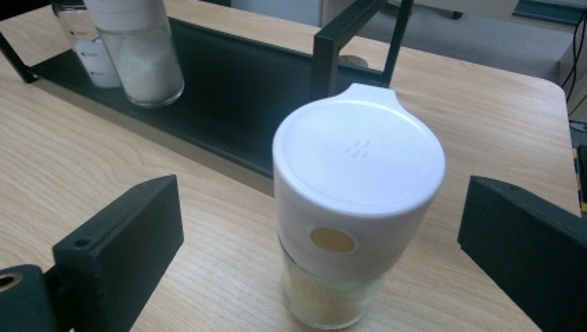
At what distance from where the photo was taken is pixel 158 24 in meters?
0.257

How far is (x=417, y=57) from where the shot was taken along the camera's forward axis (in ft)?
1.432

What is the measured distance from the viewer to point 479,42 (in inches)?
80.86

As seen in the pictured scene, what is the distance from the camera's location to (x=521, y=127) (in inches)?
12.77

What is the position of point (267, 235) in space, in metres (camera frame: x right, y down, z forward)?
(-0.019, 0.053, 0.228)

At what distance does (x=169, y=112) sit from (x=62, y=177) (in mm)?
109

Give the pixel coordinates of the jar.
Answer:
[356,208]

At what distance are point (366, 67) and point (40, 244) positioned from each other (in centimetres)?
38.1

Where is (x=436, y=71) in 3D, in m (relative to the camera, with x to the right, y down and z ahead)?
(0.197, -0.130, 0.409)

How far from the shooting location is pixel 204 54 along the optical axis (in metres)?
0.394

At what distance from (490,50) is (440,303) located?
2.306 meters

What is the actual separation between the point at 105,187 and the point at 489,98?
0.425 m

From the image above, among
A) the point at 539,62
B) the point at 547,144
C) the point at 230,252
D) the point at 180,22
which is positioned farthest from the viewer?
the point at 539,62

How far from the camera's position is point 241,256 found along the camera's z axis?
8.51 inches

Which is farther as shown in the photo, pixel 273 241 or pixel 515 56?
pixel 515 56

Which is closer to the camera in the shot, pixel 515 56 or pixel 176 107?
pixel 176 107

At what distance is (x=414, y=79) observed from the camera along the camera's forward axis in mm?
393

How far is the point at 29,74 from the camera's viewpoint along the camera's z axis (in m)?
0.368
